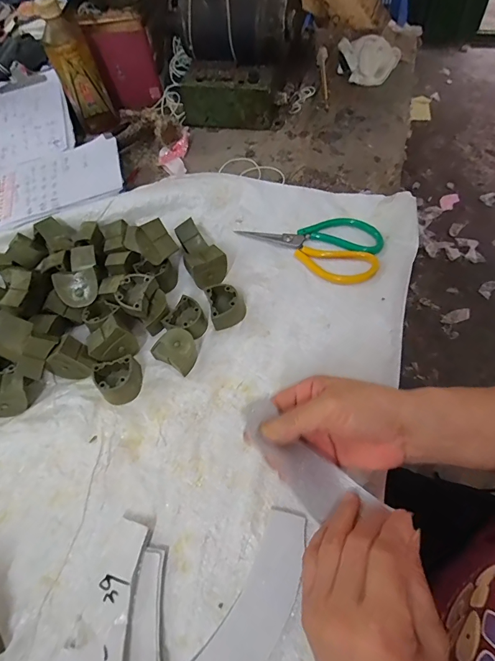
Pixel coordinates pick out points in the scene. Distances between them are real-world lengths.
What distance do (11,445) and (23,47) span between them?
2.336ft

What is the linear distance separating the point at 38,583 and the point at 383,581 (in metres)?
0.316

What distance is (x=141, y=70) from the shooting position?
653 mm

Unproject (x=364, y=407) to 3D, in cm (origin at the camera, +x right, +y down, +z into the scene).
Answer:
(8.5, 5.6, 27.4)

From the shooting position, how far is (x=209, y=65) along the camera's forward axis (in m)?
0.599

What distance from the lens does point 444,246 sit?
1316 mm

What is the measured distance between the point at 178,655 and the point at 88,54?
77.8 centimetres

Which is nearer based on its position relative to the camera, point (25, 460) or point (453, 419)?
point (453, 419)

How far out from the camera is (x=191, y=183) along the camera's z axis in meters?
0.529

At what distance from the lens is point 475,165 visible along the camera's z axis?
1536 mm

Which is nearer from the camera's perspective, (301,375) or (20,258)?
(301,375)

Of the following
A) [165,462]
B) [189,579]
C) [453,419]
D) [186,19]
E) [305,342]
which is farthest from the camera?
[186,19]

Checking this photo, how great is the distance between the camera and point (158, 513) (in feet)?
1.199

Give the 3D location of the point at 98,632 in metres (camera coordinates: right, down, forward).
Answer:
(-0.124, 0.250, 0.313)

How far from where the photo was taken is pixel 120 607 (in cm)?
32.0

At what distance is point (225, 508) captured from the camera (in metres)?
0.363

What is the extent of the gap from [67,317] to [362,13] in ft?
5.962

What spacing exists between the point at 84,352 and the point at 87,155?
1.168ft

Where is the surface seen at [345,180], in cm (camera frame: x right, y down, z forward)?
(14.5, -22.2, 55.7)

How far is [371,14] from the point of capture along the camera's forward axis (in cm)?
156.3

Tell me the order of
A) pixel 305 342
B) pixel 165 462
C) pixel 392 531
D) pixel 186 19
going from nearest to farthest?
pixel 392 531, pixel 165 462, pixel 305 342, pixel 186 19

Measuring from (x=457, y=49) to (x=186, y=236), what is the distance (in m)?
2.064
